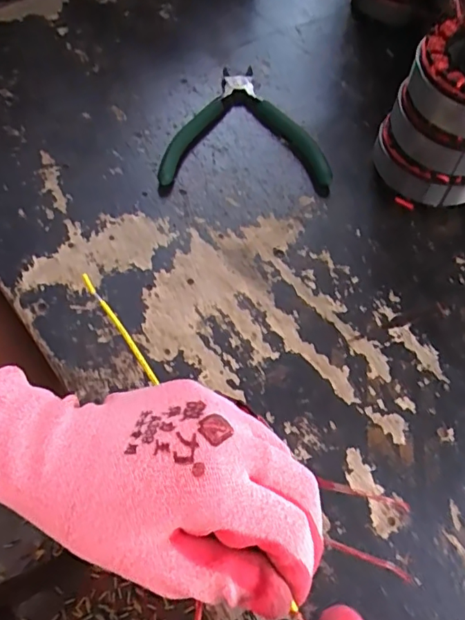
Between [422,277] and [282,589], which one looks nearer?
[282,589]

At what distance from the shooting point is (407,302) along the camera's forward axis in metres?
0.348

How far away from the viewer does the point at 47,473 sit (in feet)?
0.664

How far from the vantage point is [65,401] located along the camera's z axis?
0.767 ft

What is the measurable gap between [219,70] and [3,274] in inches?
10.60

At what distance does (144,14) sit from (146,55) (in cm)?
5.5

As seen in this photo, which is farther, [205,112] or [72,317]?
[205,112]

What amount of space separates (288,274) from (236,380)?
88 millimetres

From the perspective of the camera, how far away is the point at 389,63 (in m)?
0.464

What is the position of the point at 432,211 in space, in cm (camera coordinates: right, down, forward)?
(15.2, -7.5, 38.9)

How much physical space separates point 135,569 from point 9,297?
7.99 inches

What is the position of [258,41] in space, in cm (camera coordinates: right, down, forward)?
(2.5, -25.6, 48.2)

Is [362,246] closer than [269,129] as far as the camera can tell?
Yes

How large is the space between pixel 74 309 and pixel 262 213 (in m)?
0.152

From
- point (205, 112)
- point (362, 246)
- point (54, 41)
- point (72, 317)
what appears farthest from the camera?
point (54, 41)

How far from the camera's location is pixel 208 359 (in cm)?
32.0

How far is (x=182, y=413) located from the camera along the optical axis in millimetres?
216

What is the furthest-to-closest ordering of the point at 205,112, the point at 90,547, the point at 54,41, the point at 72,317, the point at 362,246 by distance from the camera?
the point at 54,41 > the point at 205,112 > the point at 362,246 > the point at 72,317 > the point at 90,547

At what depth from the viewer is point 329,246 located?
36.9cm

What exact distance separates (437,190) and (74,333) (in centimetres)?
27.0

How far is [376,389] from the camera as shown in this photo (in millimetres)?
315

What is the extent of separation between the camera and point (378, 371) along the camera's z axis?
320 millimetres

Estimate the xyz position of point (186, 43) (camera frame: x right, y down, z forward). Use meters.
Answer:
(-0.044, -0.255, 0.483)
